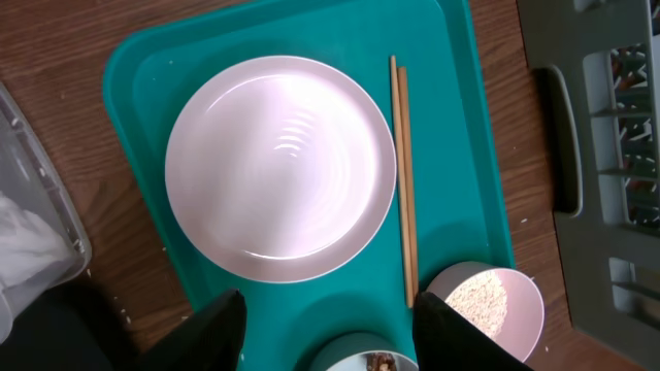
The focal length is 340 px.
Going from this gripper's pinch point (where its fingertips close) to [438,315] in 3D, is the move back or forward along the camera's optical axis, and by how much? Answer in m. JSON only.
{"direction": "back", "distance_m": 0.019}

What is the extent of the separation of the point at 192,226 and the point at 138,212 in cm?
5.0

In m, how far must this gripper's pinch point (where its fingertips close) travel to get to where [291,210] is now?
0.205

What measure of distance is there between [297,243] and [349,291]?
0.073 metres

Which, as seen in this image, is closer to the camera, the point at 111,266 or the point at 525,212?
the point at 111,266

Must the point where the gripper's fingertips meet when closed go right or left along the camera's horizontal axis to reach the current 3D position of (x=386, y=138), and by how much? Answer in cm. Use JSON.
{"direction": "right", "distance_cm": 4.8}

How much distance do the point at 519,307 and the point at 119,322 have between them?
0.376 metres

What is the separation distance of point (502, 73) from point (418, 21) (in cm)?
10.0

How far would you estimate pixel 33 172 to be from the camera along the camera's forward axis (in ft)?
0.827

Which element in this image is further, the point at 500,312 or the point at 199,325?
the point at 500,312

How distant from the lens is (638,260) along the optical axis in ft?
0.955

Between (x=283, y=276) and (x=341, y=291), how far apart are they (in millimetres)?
65

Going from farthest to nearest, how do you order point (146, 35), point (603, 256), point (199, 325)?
point (603, 256), point (146, 35), point (199, 325)

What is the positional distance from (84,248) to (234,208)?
0.124 meters

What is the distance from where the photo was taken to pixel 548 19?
0.943ft

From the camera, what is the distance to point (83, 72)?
25.1 centimetres

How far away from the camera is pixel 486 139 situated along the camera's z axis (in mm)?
312

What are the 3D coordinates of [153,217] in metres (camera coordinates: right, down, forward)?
(-0.143, 0.025, 0.267)

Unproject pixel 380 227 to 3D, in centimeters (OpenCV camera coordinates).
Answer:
(4.4, 3.7, 30.1)

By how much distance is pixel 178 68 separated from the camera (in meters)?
0.262

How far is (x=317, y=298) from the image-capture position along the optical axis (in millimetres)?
321

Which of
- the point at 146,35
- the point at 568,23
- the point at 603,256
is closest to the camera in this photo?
the point at 146,35

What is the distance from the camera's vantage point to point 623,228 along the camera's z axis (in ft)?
0.963

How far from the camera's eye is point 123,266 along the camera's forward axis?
282 millimetres

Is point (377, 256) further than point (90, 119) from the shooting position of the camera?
Yes

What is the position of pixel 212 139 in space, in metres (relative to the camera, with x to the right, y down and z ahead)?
(-0.096, -0.038, 0.271)

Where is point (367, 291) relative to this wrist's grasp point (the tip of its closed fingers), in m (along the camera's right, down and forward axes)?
(0.037, 0.069, 0.234)
